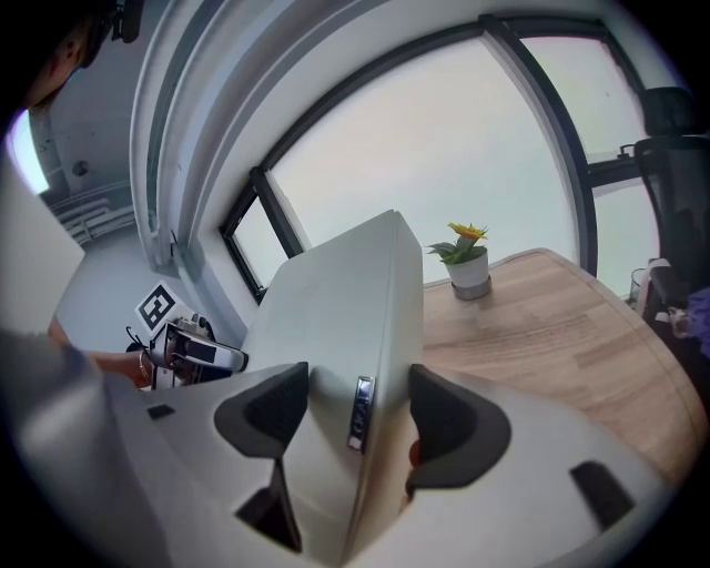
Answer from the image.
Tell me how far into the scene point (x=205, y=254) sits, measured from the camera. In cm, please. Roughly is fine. 136 cm.
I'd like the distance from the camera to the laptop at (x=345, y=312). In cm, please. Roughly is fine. 11 cm.
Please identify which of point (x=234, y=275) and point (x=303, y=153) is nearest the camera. Point (x=303, y=153).
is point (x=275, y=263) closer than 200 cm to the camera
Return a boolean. True
